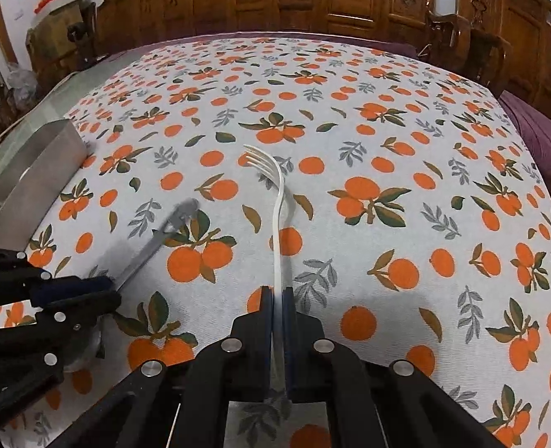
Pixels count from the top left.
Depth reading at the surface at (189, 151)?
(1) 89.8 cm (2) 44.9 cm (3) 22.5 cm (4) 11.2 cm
3
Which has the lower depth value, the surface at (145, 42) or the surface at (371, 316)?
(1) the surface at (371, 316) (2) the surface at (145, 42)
1
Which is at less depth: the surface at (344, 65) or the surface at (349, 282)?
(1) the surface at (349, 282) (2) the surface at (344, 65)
1
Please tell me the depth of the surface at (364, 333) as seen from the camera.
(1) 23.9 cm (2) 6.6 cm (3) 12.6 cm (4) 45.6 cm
3
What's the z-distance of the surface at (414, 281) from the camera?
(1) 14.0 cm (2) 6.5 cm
1
